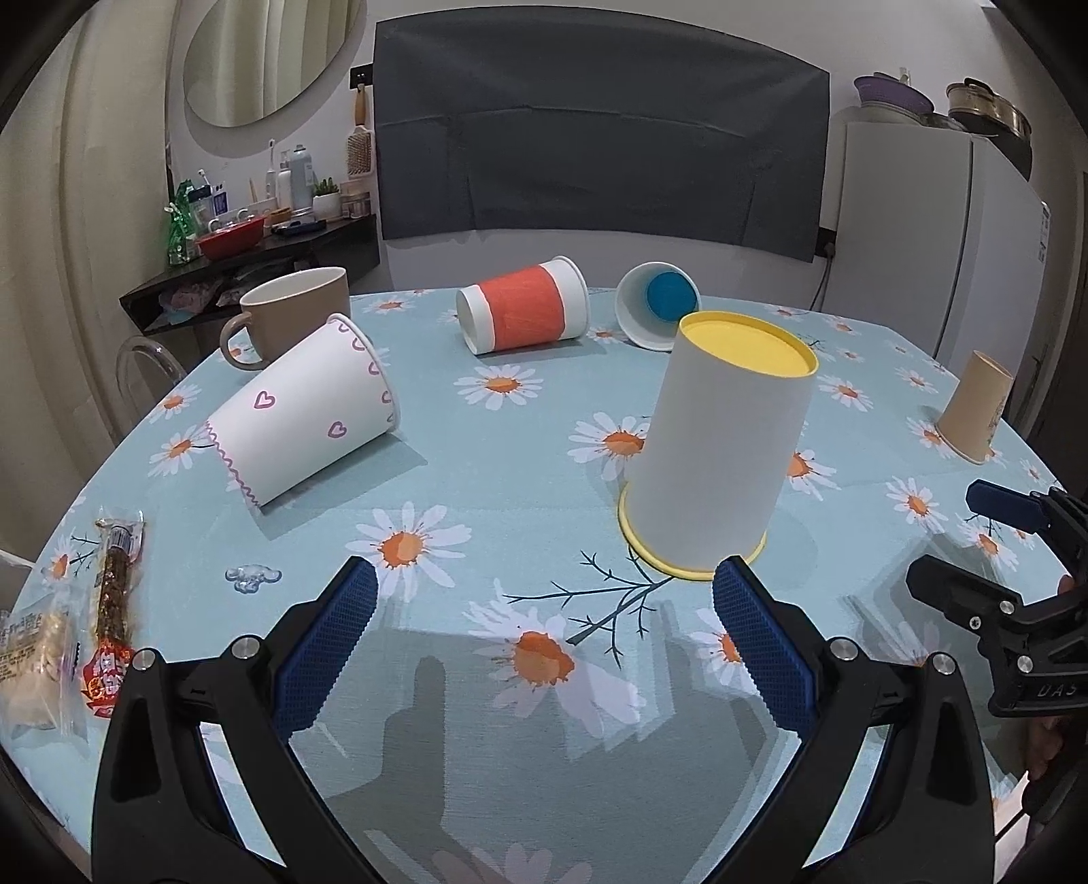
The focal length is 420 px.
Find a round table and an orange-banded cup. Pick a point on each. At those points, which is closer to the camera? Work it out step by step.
Round table: at (517, 687), depth ~ 12.3 cm
Orange-banded cup: at (524, 313), depth ~ 29.9 cm
Depths: 12.3 < 29.9
Answer: round table
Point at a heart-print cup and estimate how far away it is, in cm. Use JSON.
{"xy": [307, 415], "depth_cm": 17.1}
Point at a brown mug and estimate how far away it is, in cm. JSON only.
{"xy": [293, 317], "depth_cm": 27.0}
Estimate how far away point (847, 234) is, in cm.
82.4
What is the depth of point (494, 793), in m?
0.09
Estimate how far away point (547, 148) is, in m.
0.78
